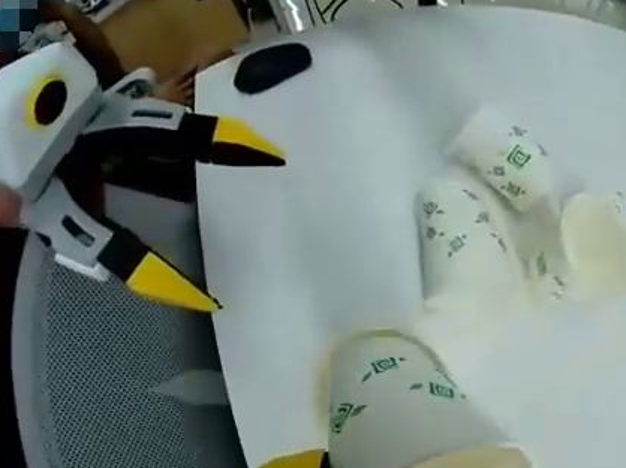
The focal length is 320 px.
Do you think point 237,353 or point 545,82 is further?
point 545,82

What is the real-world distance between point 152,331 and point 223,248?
4.05 inches

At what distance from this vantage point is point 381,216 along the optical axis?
0.268 m

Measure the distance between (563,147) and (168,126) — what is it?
0.361 metres

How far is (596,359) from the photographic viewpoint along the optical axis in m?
0.176

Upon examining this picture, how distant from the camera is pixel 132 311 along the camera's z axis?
241 mm

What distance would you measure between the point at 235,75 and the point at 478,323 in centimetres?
38.6

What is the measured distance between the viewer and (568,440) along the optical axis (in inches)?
6.19

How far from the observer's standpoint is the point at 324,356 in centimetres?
23.6

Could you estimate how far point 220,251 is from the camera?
0.293 m

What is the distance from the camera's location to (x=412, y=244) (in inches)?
9.94

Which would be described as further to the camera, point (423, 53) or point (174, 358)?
point (423, 53)

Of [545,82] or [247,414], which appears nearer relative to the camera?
[247,414]

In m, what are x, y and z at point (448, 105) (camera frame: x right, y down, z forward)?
(0.139, -0.145, 0.297)

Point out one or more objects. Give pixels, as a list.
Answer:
- mesh chair (111,410)

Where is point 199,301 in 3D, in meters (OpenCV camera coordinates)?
(-0.057, 0.032, 0.149)

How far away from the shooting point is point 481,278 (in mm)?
180

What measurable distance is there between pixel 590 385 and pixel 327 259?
0.268 metres
